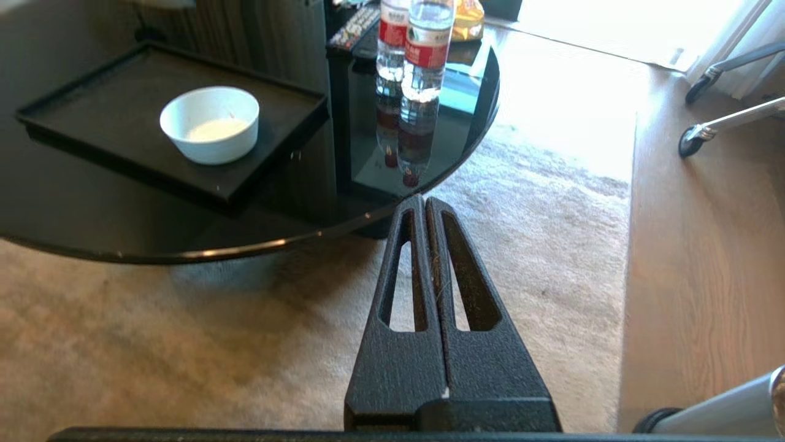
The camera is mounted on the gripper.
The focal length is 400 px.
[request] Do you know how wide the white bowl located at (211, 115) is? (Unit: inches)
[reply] 4.7
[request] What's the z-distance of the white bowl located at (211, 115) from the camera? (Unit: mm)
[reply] 551
